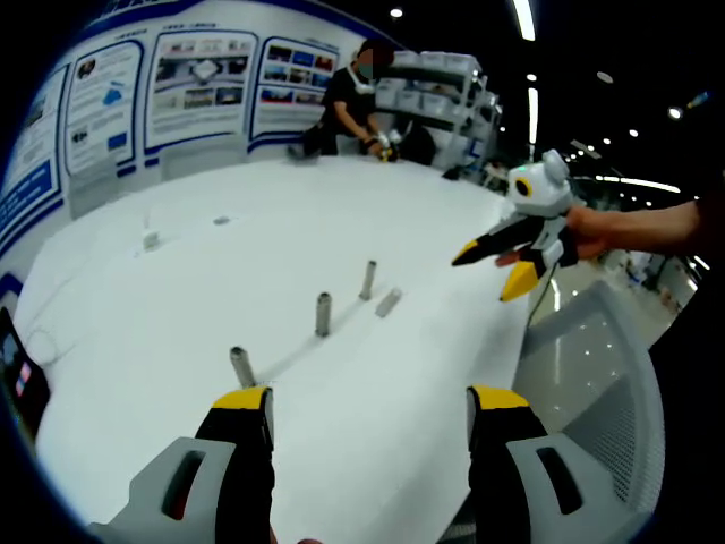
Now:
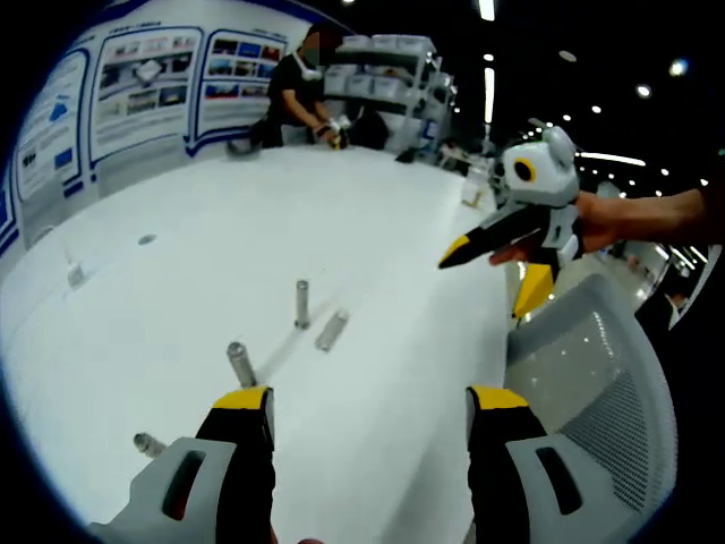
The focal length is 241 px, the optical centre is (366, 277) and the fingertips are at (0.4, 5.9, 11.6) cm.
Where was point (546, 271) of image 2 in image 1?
[529, 266]
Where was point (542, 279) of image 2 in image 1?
[525, 273]
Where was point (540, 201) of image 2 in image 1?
[536, 212]
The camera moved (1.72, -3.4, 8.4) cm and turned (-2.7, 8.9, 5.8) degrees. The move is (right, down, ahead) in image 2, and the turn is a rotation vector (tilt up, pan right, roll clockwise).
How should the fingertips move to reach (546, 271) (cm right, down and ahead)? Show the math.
Match in image 1: (529, 266)
Lens distortion: too large to triangulate
Estimated depth ≈ 14.5 cm
Right of the camera ≈ 13.6 cm
Down from the camera ≈ -0.5 cm
From the fingertips = (right, down, depth) - fingertips = (13.6, -0.5, 14.5) - (0.4, 5.9, 11.6) = (13.2, -6.4, 2.9) cm
Between the fingers? no
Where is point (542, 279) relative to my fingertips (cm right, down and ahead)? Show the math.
Match in image 1: (525, 273)
Lens distortion: too large to triangulate
Estimated depth ≈ 14.5 cm
Right of the camera ≈ 13.1 cm
Down from the camera ≈ 0.1 cm
From the fingertips = (right, down, depth) - fingertips = (13.1, 0.1, 14.5) - (0.4, 5.9, 11.6) = (12.7, -5.8, 2.9) cm
Between the fingers? no
